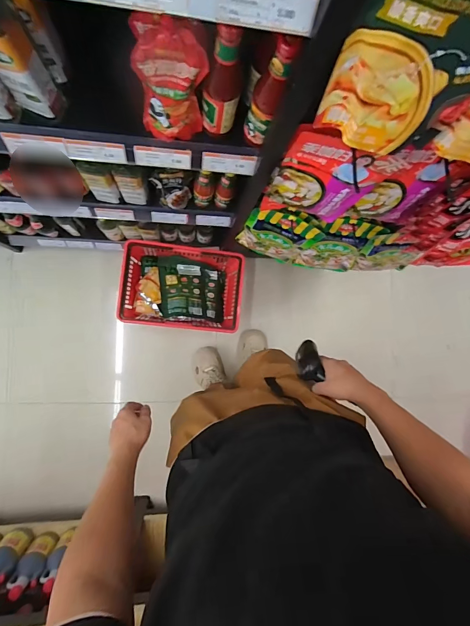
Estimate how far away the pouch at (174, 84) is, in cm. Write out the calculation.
Endpoints: (168, 15), (171, 141)
Physical size ≈ 18.1 cm
Apparent size = √((171 − 168)² + (141 − 15)²) = 126 px
Focal length ≈ 330 px
Depth = focal length × physical size / apparent size = 330 × 18.1 / 126 = 47.4 cm
